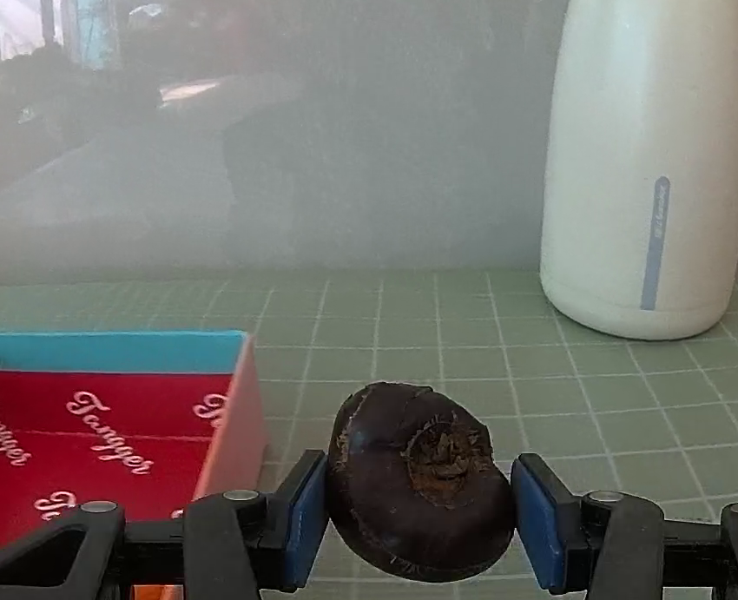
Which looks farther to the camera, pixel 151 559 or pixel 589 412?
pixel 589 412

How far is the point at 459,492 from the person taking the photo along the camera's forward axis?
11.8 cm

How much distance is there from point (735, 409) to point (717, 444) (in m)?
0.035

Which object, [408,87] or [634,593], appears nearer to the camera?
[634,593]

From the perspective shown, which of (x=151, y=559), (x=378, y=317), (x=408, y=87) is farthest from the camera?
(x=408, y=87)

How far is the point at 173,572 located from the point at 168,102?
16.88 inches

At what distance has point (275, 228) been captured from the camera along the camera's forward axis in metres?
0.492

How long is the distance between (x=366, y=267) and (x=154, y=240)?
17.3 centimetres

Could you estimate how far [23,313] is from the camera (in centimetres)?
43.0

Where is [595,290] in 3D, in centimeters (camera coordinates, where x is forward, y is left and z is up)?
(36.1, -13.1, 0.6)

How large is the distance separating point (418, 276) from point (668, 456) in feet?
0.753

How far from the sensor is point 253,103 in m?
0.454

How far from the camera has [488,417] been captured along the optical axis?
30.9cm

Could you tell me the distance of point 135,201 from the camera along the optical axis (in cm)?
49.0

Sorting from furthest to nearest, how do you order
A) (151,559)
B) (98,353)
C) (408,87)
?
(408,87) → (98,353) → (151,559)

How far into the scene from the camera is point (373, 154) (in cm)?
46.1

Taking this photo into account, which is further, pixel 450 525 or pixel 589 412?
pixel 589 412

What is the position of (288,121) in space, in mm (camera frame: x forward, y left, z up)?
(457, 59, 129)

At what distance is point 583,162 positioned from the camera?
0.343 m

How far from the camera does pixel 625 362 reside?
345mm

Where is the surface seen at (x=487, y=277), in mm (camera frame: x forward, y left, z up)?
(452, -83, 16)

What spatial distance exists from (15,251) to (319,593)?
446mm

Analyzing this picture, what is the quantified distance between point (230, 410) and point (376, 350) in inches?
6.08
